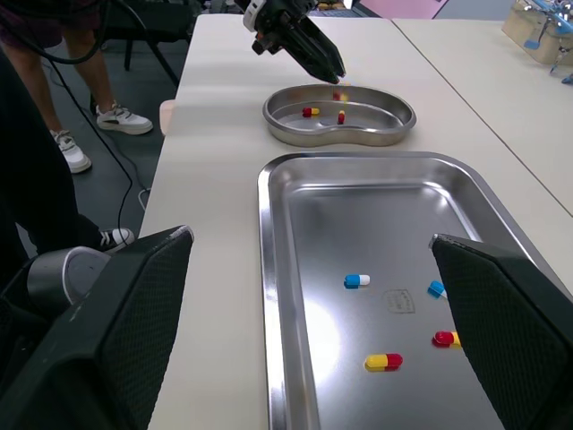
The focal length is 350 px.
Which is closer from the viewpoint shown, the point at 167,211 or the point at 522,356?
the point at 522,356

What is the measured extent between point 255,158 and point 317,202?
90 millimetres

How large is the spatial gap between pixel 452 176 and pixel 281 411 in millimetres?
260

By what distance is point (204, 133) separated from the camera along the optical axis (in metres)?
0.393

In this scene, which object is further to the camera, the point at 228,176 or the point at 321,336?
the point at 228,176

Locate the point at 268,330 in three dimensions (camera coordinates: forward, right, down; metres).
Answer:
(0.205, -0.010, 0.065)

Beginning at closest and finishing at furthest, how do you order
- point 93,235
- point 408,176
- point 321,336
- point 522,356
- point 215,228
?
point 522,356, point 321,336, point 215,228, point 408,176, point 93,235

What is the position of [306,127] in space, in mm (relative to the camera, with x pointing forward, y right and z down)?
(400, 25, -106)

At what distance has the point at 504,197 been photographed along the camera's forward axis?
33.1 cm

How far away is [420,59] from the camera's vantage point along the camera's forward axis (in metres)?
0.567

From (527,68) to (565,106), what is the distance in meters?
0.126

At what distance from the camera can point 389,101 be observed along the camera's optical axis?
42.6 cm

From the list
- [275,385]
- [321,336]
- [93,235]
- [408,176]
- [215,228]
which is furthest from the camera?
[93,235]

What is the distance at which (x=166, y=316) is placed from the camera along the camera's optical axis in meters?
0.081

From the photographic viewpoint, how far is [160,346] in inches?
3.02

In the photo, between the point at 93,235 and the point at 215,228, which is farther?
the point at 93,235

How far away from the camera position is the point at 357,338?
0.750 ft

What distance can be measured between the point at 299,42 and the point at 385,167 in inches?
6.23

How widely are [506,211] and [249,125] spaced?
0.277 metres

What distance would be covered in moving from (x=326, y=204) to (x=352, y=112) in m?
0.174

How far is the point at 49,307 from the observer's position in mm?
357

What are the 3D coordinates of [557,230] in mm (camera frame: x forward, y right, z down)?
(305, 245, 10)

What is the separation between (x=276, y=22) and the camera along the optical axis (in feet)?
1.152
